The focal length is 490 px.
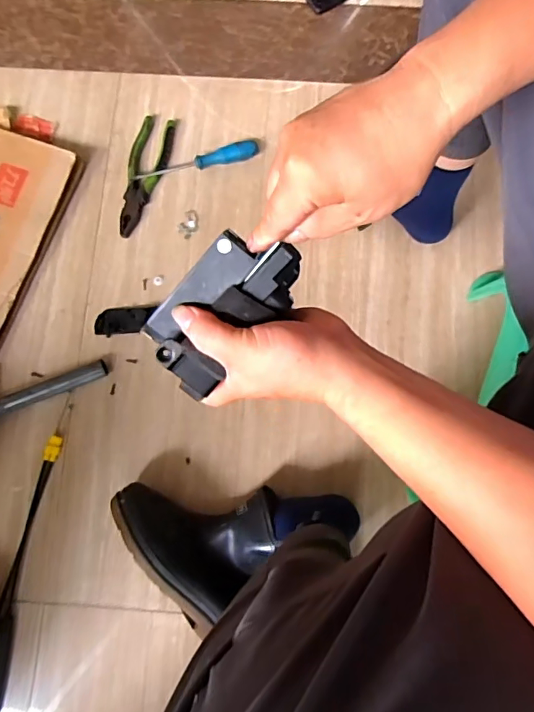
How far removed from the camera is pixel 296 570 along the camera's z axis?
13.19 inches

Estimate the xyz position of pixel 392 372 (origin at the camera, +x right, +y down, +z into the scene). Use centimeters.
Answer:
(8.2, 1.0, 31.7)

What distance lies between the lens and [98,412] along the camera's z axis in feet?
2.353

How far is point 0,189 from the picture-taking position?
737 millimetres

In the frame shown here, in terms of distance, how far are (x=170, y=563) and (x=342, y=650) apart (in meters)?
0.381

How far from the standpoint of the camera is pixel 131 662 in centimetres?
68.3

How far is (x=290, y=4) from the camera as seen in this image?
31.02 inches

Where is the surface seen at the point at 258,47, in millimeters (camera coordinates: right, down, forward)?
(-15, -515, 779)

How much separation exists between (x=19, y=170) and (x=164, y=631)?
695 mm

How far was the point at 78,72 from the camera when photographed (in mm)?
780

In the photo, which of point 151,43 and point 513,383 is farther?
point 151,43

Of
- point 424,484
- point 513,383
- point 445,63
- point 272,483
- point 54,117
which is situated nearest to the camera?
point 445,63

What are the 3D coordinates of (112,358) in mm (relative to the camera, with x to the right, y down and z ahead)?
(-226, 2, 726)

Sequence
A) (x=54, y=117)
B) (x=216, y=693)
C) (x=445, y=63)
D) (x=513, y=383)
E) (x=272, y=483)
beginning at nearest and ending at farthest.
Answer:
(x=445, y=63) < (x=216, y=693) < (x=513, y=383) < (x=272, y=483) < (x=54, y=117)

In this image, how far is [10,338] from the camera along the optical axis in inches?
28.81

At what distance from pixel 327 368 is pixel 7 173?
674 mm

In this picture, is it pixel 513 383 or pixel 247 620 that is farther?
pixel 513 383

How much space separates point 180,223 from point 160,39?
0.329 m

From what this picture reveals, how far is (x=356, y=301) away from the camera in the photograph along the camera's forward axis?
2.350 ft

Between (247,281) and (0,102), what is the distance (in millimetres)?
717

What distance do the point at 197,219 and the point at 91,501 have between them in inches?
17.19

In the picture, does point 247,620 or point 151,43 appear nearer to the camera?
point 247,620

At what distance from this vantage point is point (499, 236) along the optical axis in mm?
720
